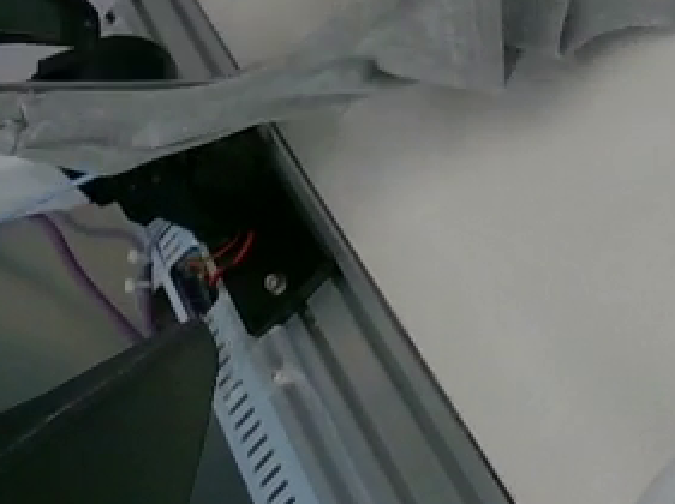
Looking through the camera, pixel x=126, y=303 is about 68.6 cm away.
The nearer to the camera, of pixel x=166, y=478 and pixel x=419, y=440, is pixel x=166, y=478.
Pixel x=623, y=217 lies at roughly 44.6 cm from the camera.
